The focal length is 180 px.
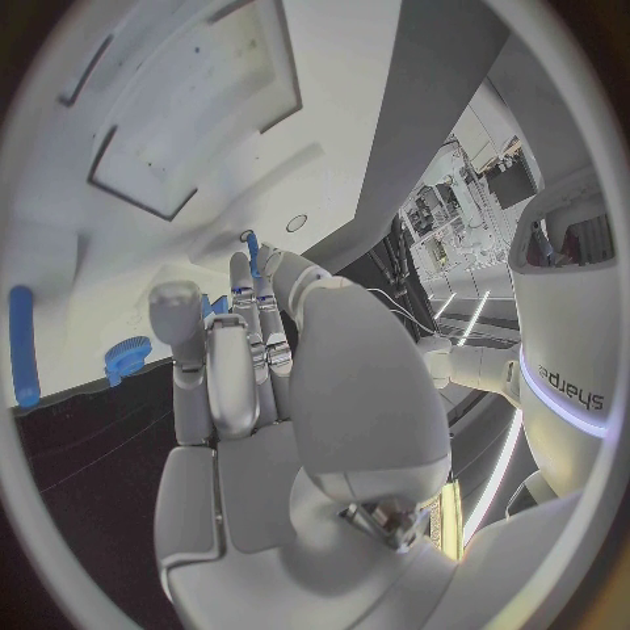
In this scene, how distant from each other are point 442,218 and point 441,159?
159.6 centimetres

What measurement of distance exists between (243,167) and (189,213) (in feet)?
0.118

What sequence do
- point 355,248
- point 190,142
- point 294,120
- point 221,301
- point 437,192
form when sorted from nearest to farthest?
point 190,142 → point 294,120 → point 221,301 → point 355,248 → point 437,192

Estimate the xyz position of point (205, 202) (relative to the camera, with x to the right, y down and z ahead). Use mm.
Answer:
(-56, -48, 79)

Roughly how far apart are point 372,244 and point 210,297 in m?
0.541

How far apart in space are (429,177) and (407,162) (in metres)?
2.631

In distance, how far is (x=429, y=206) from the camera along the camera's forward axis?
2.826m

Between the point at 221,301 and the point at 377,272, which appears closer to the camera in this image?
the point at 221,301

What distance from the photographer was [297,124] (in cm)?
7.1

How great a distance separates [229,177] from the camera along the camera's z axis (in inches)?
2.94

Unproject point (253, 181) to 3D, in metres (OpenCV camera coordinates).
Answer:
(-0.032, -0.061, 0.088)

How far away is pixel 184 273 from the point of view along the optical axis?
0.118 meters

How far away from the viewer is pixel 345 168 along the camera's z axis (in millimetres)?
129

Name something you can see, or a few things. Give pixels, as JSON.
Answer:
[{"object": "slim blue pin", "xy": [251, 251]}, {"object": "longer blue rod", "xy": [21, 349]}]

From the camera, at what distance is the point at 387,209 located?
310 mm

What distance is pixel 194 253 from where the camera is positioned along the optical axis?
109 millimetres

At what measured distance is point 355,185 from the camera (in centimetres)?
16.3

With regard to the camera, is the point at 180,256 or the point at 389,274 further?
the point at 389,274
